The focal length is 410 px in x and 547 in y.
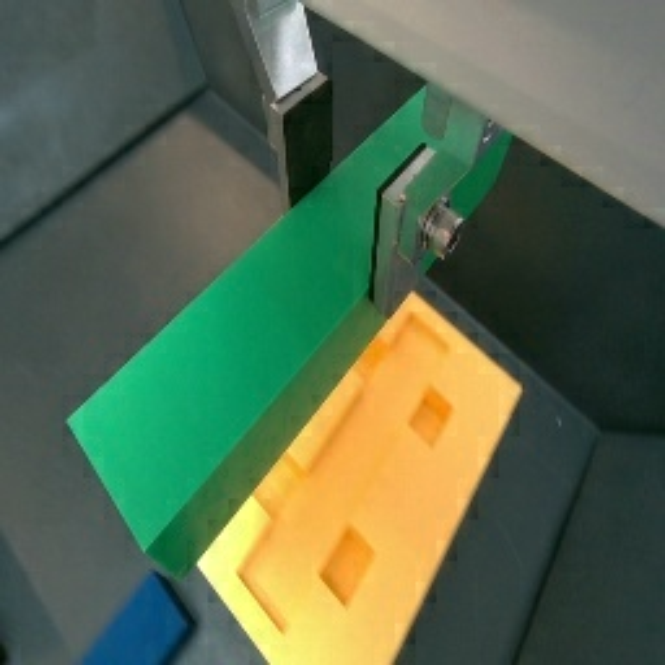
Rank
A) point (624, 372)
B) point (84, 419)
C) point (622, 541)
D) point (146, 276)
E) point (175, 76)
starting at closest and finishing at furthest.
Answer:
1. point (84, 419)
2. point (622, 541)
3. point (624, 372)
4. point (146, 276)
5. point (175, 76)

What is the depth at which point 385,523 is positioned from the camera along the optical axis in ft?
0.90

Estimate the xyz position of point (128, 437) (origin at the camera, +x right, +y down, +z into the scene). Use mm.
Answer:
(-51, 21, 105)

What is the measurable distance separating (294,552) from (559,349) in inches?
10.28

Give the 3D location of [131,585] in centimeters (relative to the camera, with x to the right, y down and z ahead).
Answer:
(-14.4, 14.2, 29.9)

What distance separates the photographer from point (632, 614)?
0.27 metres

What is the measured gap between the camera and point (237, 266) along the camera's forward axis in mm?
131

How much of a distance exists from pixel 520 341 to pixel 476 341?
39mm

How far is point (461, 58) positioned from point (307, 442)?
10.01 inches

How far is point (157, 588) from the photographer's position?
26.6 cm

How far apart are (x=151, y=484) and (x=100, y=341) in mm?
324

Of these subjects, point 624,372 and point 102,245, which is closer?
point 624,372

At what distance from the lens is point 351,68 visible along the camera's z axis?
0.38 m

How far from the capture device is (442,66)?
0.06m

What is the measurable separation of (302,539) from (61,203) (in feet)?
1.25

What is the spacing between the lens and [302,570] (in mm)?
267

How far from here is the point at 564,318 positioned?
337mm

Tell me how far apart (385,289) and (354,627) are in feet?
0.63

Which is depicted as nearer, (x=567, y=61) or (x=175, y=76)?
(x=567, y=61)

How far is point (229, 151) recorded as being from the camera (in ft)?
1.58

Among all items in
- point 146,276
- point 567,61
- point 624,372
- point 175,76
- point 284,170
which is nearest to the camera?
point 567,61

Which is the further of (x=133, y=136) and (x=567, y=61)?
(x=133, y=136)

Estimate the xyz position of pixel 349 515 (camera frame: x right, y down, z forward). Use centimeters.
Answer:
(1.7, 9.6, 28.2)
